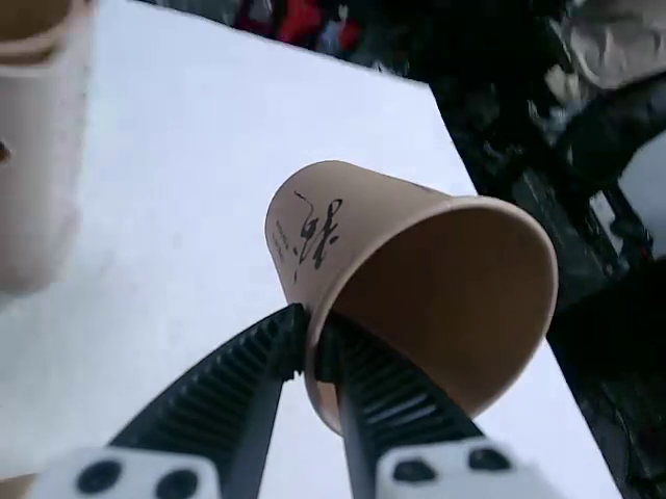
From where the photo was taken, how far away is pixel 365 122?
51.9cm

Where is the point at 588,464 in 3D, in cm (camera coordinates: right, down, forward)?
(22.4, 19.0, 40.5)

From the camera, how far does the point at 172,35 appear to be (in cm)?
44.4

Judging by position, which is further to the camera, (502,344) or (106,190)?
(106,190)

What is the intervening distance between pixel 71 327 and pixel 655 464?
1.777m

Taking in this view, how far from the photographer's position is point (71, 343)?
0.882ft

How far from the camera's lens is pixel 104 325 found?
282 mm

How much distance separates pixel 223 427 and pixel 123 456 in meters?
0.018

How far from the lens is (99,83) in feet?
1.227

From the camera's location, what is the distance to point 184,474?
74mm

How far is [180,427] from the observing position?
88 mm

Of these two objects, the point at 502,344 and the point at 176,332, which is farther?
the point at 176,332

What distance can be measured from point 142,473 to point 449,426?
0.053 m

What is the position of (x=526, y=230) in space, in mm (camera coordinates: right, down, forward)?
(59, -4, 141)

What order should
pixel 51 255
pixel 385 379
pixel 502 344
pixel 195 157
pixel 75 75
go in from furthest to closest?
1. pixel 195 157
2. pixel 51 255
3. pixel 75 75
4. pixel 502 344
5. pixel 385 379

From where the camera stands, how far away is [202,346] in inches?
11.95

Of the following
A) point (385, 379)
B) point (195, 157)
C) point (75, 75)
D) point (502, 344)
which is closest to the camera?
point (385, 379)

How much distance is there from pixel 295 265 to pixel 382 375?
5.4cm

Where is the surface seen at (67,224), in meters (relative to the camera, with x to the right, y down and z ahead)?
(-0.165, -0.012, 0.302)

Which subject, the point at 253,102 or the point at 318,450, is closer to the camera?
the point at 318,450

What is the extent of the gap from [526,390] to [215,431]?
393 mm

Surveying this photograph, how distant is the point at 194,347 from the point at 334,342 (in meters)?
0.205

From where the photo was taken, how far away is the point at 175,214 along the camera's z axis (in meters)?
0.344
